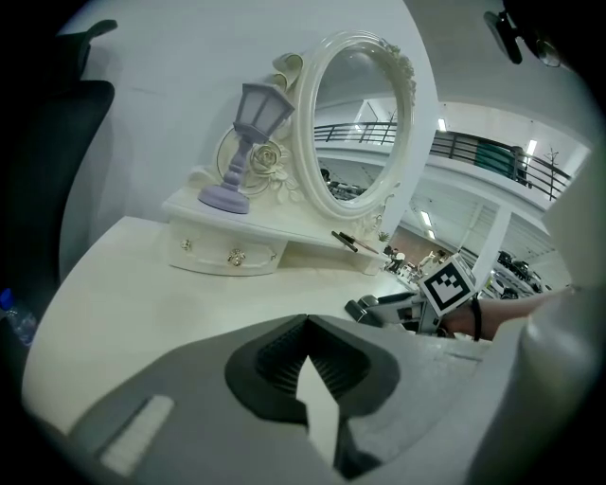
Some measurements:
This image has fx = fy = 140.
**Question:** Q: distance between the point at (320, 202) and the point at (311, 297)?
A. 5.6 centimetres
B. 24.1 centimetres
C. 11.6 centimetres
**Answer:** B.

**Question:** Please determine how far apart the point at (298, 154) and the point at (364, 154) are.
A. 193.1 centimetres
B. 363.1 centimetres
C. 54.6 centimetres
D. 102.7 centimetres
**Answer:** B.

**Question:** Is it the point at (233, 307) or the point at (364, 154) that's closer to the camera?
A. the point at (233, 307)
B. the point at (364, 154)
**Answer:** A.

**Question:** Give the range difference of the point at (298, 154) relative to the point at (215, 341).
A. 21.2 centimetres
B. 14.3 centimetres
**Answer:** A.

